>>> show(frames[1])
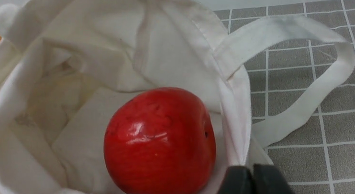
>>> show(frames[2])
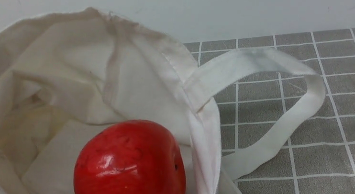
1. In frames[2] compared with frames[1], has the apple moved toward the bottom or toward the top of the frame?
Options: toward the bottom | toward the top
toward the bottom
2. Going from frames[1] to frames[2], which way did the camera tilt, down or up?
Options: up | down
up
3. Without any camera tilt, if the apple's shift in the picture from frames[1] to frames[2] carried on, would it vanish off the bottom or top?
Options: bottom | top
bottom
